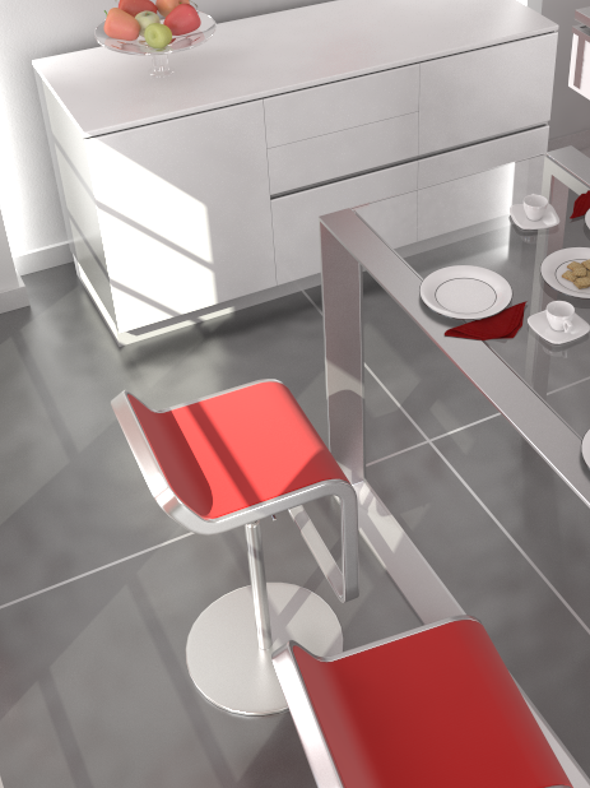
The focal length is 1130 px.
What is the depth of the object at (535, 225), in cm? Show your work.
Edge pixels: (509, 216), (559, 219)
Physical size ≈ 12.8 cm
Size in pixels = √((559 − 509)² + (219 − 216)²) = 50 px
Distance from the camera = focal length × physical size / size in pixels = 1130 × 12.8 / 50 = 289.3 cm
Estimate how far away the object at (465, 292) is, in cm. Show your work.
Edge pixels: (420, 292), (512, 292)
Physical size ≈ 21.3 cm
Size in pixels = 512 − 420 = 92 px
Distance from the camera = focal length × physical size / size in pixels = 1130 × 21.3 / 92 = 261.6 cm
